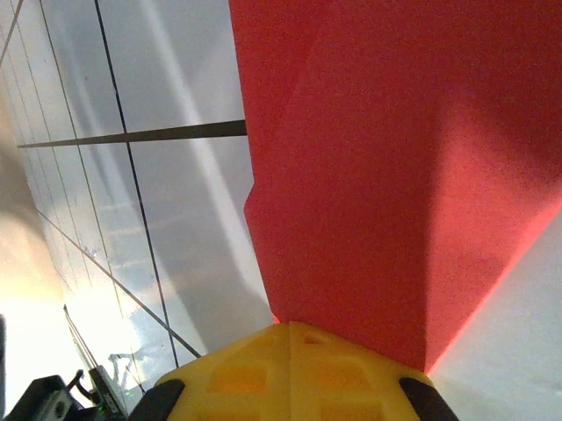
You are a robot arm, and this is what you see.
Checking: how far is the surface at (35, 189) from my camera right now?
1: 19.6 in
2: 5.7 in
3: 10.6 in
1
Checking: how far is the surface at (321, 51) from my camera right now?
1: 2.4 in
2: 6.8 in
3: 4.1 in
4: 11.5 in
1
Checking: how far is the surface at (322, 217) from my camera right now?
1: 2.9 in
2: 1.3 in
3: 0.9 in
4: 1.9 in
1
Checking: how far is the surface at (383, 94) from my camera right now?
1: 2.2 in
2: 3.9 in
3: 7.1 in
4: 12.8 in
1
Checking: how far is the surface at (90, 80) from my camera right now?
1: 6.8 in
2: 4.3 in
1
Checking: how far is the surface at (456, 27) from my camera right now?
1: 3.3 in
2: 1.8 in
3: 5.9 in
4: 1.0 in
2
The surface at (94, 310) is how far from the camera?
1: 24.1 in
2: 14.6 in
2
